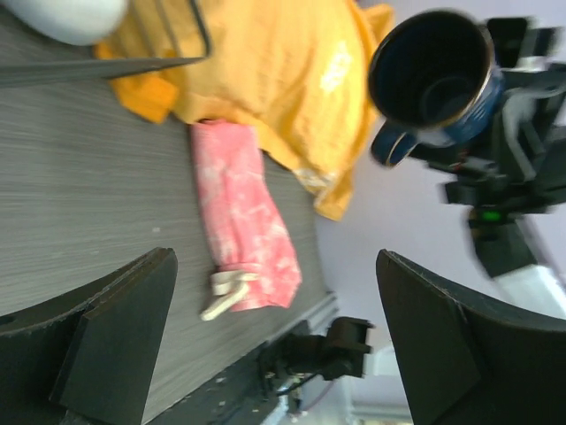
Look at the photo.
[request] Distance of the spot at x=331, y=70 from the lens? (in centimetres) Reply in plain English.
[reply] About 62.2cm.
[request] So which is further, the spot at x=249, y=19 or the spot at x=296, y=242? Reply in plain English.
[reply] I think the spot at x=296, y=242.
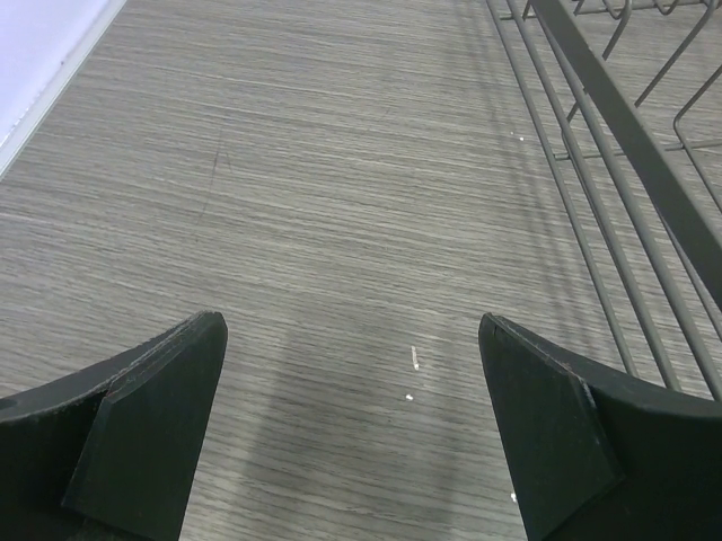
[request] Distance of the spot at x=349, y=265 from the lens? (in centimetres) Reply in plain English.
[reply] About 21.8cm.
[request] So which is further, the spot at x=271, y=115 or the spot at x=563, y=449? Reply in plain English.
[reply] I think the spot at x=271, y=115.
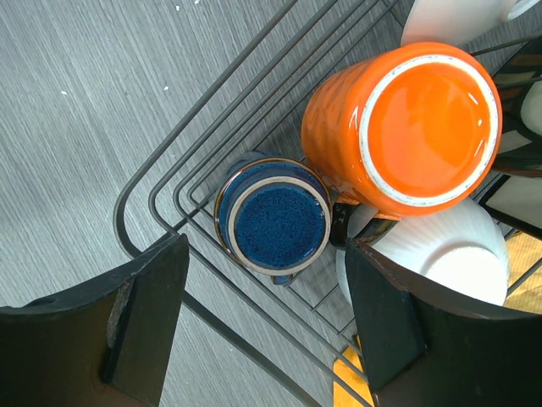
[request] Distance of the spot at x=228, y=86 from the lens? (in centimetres) Reply in plain English.
[reply] About 24.6cm.
[request] So which is further, the spot at x=369, y=359 or the spot at x=472, y=203? Reply in plain English.
[reply] I think the spot at x=472, y=203.
